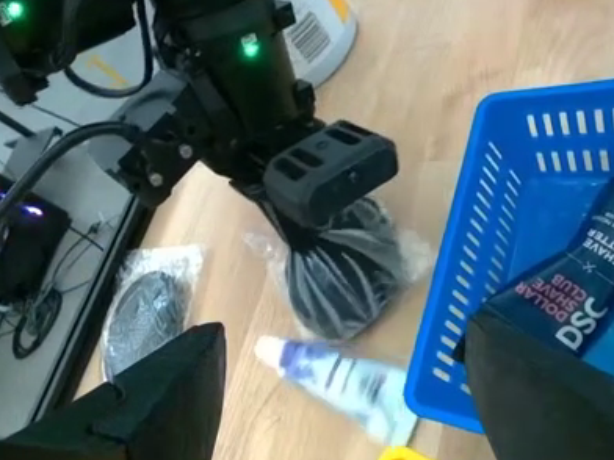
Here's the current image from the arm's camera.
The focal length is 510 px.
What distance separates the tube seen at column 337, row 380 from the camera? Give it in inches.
10.4in.
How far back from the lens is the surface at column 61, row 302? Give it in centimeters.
It's roughly 209.7cm from the lens.
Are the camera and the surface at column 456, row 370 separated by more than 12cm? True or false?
true
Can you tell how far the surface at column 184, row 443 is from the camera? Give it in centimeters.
Around 7.6cm.
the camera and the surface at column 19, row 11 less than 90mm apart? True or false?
false
